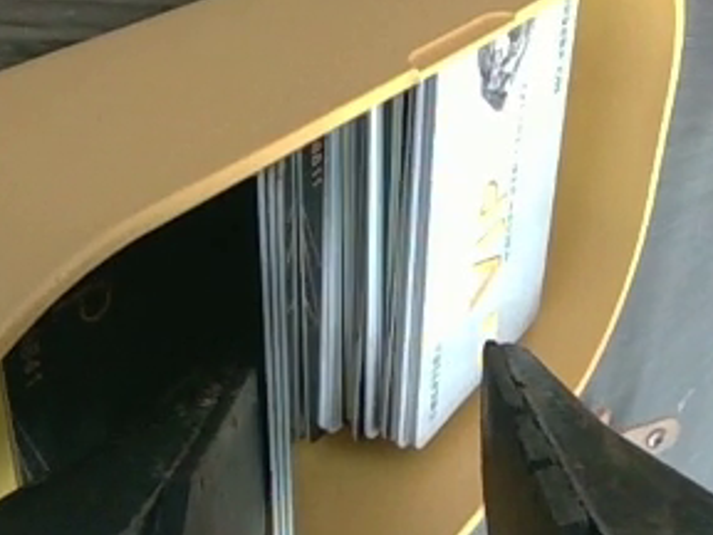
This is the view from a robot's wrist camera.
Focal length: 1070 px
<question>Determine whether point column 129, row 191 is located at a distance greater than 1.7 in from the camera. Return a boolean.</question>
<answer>True</answer>
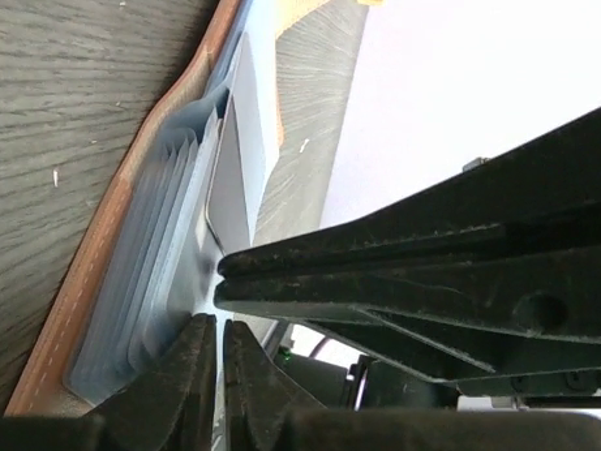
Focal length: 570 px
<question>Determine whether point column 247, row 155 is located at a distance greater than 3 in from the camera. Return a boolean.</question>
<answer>True</answer>
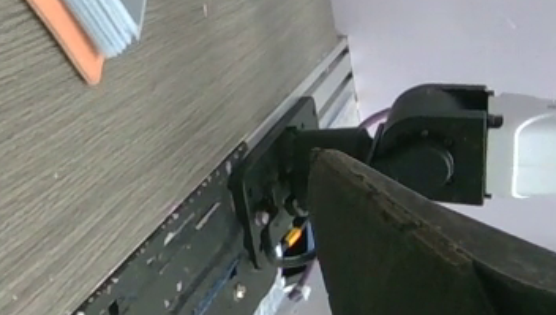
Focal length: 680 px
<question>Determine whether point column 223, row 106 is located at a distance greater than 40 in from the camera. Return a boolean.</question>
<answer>False</answer>
